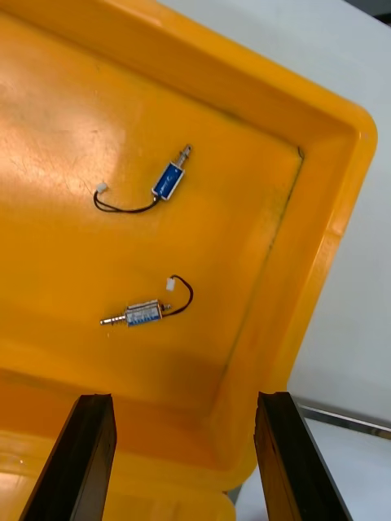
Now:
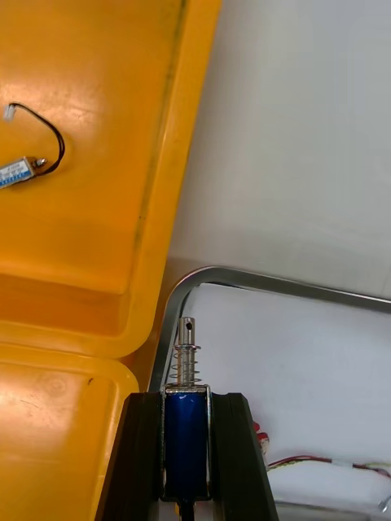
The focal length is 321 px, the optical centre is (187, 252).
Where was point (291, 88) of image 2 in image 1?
[355, 263]
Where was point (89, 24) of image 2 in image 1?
[219, 203]
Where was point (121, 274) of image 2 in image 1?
[207, 399]
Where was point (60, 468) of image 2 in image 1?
out of view
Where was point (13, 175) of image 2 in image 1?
[144, 317]
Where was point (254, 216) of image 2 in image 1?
[317, 357]
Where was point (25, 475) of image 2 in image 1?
out of view
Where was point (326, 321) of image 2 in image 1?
[363, 446]
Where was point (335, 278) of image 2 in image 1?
[372, 410]
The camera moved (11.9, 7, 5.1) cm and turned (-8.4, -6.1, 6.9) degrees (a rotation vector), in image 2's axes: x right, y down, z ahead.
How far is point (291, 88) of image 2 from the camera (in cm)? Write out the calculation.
In image 1: (355, 263)
Lens distortion: small
With the camera's turn undone = (355, 263) rotated by (8.4, 6.1, -6.9) degrees = (401, 191)
Parallax in x = 401 - 291 = 110 px
Pixels from centre = 401 - 187 = 214 px
Depth = (focal length * move right - pixels from centre * move ahead) / parallax = (321 * 11.9 - 214 * 5.1) / 110 = (3819.9 - 1091.4) / 110 = 2728.5 / 110 = 24.8 cm
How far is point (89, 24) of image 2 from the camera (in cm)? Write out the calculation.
In image 1: (219, 203)
Lens distortion: too large to triangulate
Estimated depth ~ 22.1 cm
